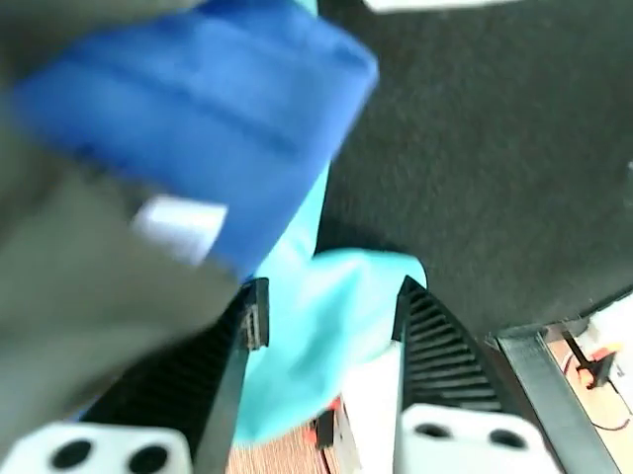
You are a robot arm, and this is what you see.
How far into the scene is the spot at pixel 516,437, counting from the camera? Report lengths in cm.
The z-distance from the camera to the spot at pixel 516,437 is 7.5 centimeters.
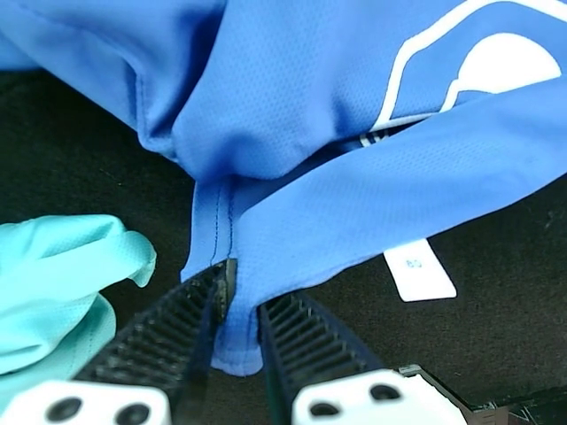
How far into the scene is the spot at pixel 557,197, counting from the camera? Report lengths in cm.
The z-distance from the camera to the spot at pixel 557,197 is 18.0 centimeters.
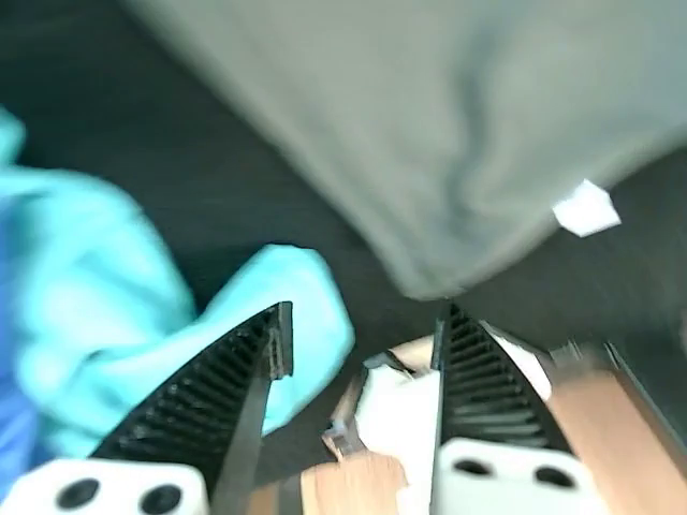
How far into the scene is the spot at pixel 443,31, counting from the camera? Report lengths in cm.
The z-distance from the camera to the spot at pixel 443,31 is 16.5 centimeters.
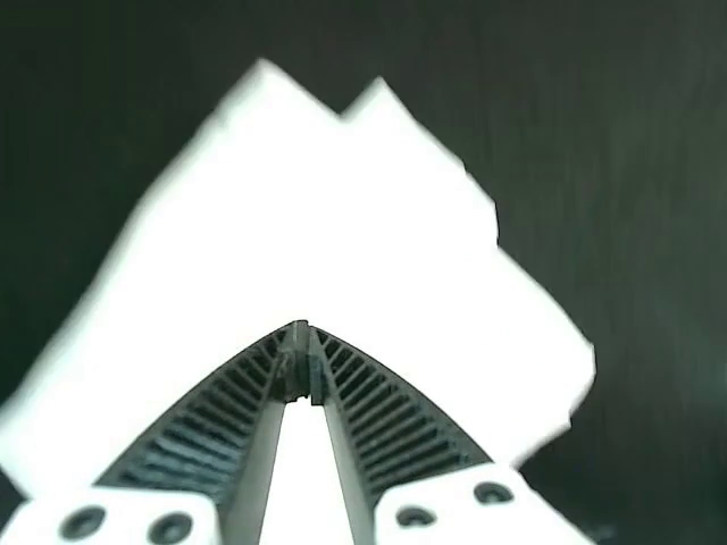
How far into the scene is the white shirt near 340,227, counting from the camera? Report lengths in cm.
The z-distance from the camera to the white shirt near 340,227 is 18.1 centimeters.
